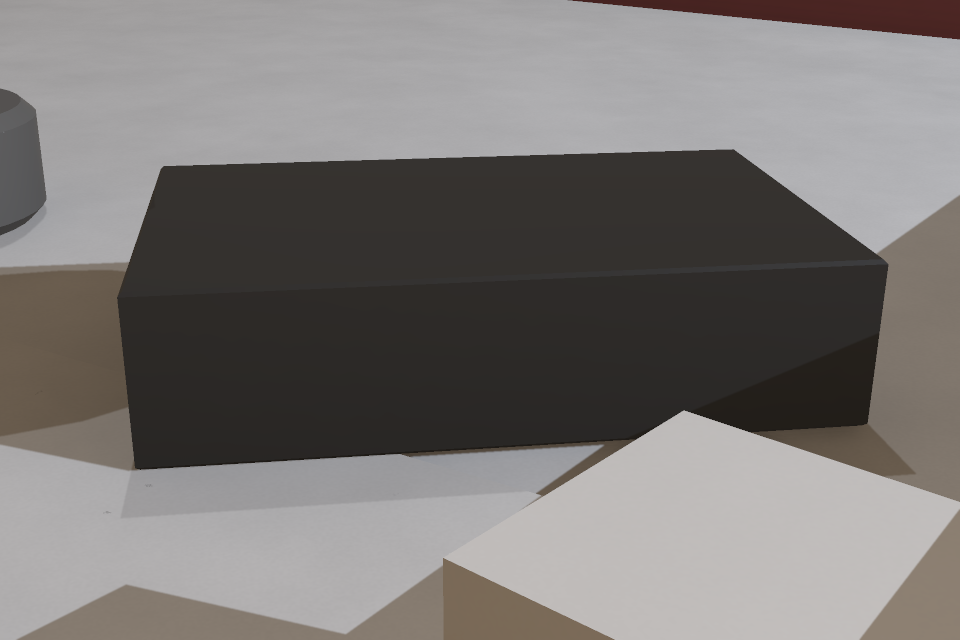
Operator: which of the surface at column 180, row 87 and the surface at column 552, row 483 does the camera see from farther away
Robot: the surface at column 180, row 87
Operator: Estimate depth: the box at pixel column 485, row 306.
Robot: 23.6 centimetres
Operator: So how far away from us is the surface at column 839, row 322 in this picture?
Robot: 24.8 centimetres
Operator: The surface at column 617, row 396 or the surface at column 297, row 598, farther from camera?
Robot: the surface at column 617, row 396
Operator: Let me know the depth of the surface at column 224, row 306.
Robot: 22.9 centimetres
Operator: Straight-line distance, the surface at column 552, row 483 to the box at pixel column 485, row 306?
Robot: 3.6 centimetres
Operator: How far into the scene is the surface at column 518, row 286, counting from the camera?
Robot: 23.6 centimetres
